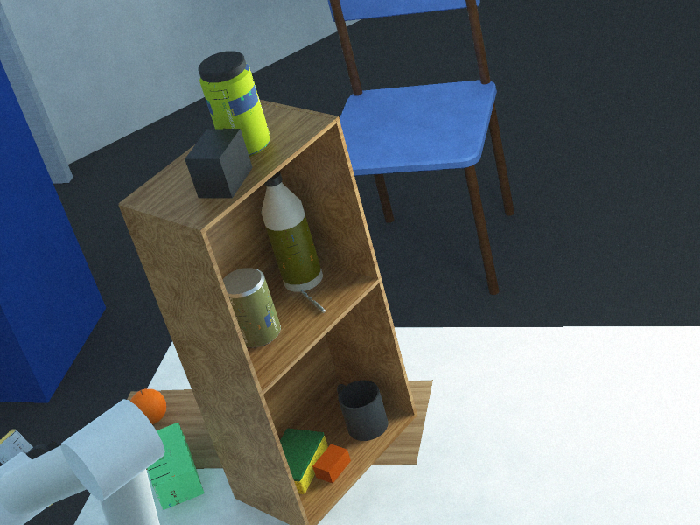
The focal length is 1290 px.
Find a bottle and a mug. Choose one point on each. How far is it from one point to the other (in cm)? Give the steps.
Bottle: at (290, 236), depth ≈ 208.2 cm
Mug: at (362, 409), depth ≈ 223.7 cm
Offset in the image plane ≈ 32.0 cm
Depth offset = 223.7 - 208.2 = 15.5 cm
Straight-line distance = sqrt(offset in the image plane^2 + depth offset^2) = sqrt(32.0^2 + 15.5^2) = 35.6 cm
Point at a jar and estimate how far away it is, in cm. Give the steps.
Location: (234, 98)
Edges: (217, 53), (251, 155)
Apparent size = sqrt((251 - 217)^2 + (155 - 53)^2) = 108 px
True size ≈ 15.6 cm
Depth = focal length * true size / apparent size = 1290 * 15.6 / 108 = 186.3 cm
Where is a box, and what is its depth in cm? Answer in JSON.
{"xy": [174, 470], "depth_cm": 224.9}
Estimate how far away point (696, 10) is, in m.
4.69
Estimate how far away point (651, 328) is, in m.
2.36
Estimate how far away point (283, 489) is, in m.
2.10
